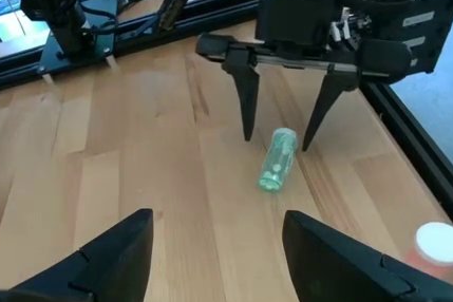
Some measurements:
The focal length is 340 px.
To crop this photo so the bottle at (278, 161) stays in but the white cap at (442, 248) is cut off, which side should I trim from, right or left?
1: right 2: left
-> 1: right
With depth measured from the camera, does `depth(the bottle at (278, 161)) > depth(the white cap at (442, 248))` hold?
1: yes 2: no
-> 1: yes
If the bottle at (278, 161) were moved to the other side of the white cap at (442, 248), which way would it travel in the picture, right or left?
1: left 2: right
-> 2: right
